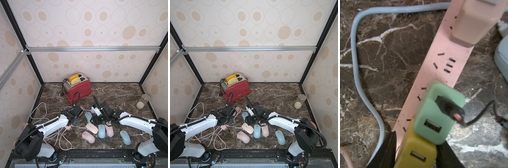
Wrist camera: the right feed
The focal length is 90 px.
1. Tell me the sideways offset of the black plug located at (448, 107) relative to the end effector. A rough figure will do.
2 centimetres to the right, approximately.
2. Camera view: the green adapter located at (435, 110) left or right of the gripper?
Should be right.
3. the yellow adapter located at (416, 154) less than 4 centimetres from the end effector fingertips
Yep.
